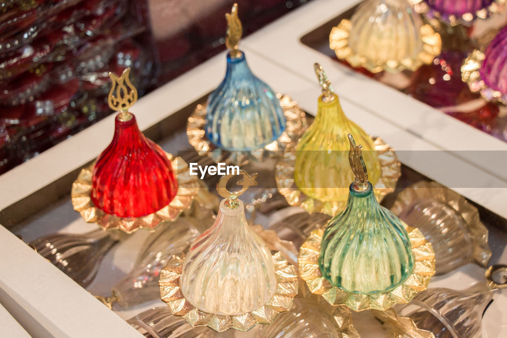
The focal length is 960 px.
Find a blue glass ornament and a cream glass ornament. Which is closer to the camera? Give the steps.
Blue glass ornament: at (243, 109), depth ≈ 68.0 cm
Cream glass ornament: at (229, 263), depth ≈ 57.8 cm
Comparison: 57.8 < 68.0
Closer: cream glass ornament
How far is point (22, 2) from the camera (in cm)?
69.2
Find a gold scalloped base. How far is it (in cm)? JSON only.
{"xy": [374, 298], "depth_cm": 58.6}
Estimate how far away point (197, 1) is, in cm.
82.9
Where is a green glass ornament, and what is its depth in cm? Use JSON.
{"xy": [365, 240], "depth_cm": 58.2}
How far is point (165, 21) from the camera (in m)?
0.81
